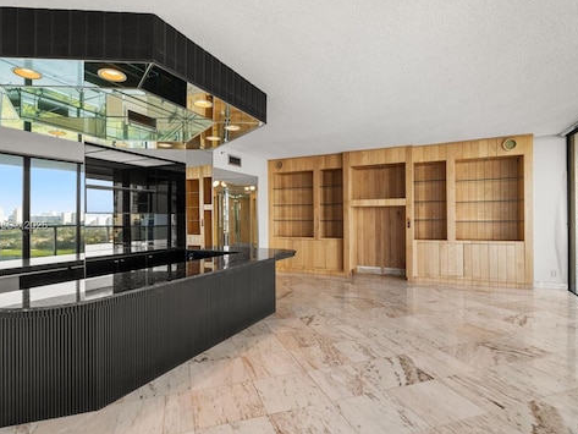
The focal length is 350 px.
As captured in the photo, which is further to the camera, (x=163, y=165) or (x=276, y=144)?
(x=276, y=144)

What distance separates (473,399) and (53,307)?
2899mm

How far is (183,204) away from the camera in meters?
5.94

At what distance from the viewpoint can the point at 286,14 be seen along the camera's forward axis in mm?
2503

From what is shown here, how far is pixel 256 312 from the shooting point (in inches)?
172

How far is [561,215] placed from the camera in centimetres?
629

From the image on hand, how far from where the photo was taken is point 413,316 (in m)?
4.72

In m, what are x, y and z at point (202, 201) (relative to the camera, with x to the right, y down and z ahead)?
(-1.56, -0.28, 6.20)

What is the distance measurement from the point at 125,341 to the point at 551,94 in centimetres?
533

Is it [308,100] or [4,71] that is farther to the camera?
[308,100]

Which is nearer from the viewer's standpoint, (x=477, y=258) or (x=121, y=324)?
(x=121, y=324)

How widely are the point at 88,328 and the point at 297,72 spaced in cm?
290

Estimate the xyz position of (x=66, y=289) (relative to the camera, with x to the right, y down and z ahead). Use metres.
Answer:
(-1.59, 0.51, 2.42)

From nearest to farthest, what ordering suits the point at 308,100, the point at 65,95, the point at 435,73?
the point at 65,95, the point at 435,73, the point at 308,100

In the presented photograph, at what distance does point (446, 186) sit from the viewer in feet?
23.1

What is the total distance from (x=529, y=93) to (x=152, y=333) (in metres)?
4.91

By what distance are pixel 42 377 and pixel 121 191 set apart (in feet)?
10.3

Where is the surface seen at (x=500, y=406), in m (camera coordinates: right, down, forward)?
(1.47, 1.32, 2.40)

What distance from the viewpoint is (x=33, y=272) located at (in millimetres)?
3909

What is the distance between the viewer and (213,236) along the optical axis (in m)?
6.58

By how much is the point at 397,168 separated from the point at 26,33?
6.92m

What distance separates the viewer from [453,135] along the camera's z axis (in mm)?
6350

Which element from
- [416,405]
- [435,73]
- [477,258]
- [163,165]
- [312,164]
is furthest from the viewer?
[312,164]
